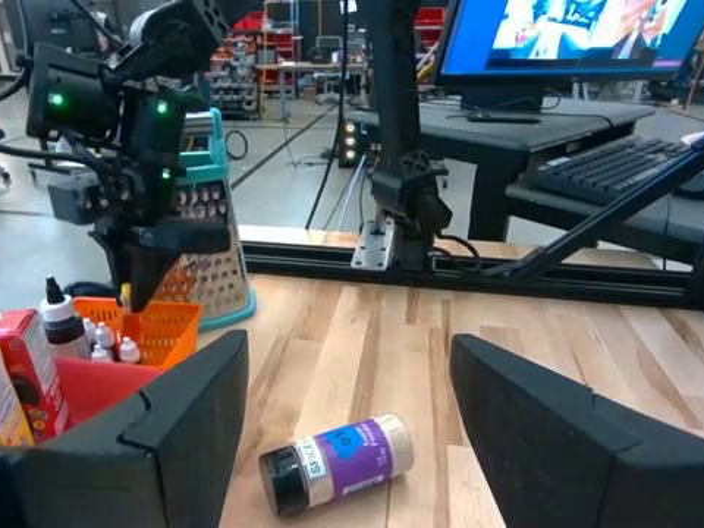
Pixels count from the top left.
The orange bin located at (162, 329) lies to the gripper's left.
Looking through the wrist camera, the vertical separation between the gripper's forward line and the small bottle located at (341, 461) is 7.5 in down.
Measured along the approach axis, the fingertips are short of the orange bin located at (162, 329) by 14.6 in.
The small bottle located at (341, 461) is at a depth of 13.4 in.
